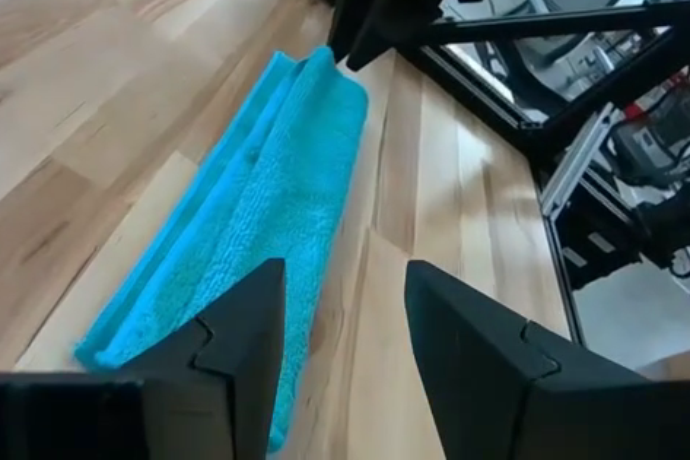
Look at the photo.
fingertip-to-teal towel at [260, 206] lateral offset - left by 4.0 cm
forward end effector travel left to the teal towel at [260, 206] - 15.9 cm
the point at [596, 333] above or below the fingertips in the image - below
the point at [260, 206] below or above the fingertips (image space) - above
